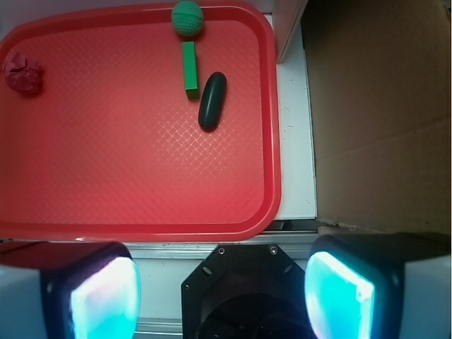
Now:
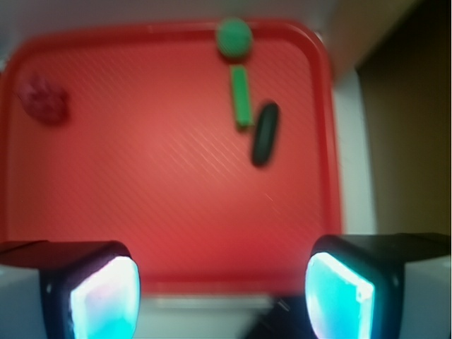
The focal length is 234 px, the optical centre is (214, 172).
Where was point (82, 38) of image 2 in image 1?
[58, 22]
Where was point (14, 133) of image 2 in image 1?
out of view
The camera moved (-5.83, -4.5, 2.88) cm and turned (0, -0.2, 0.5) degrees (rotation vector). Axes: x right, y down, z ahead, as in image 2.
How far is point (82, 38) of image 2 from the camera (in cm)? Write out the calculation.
In image 1: (58, 22)
Lens distortion: too large to triangulate
Depth by eye ≈ 28.1 cm
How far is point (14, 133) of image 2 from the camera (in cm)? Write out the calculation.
In image 1: out of view, so can't triangulate
Depth by eye ≈ 27.4 cm
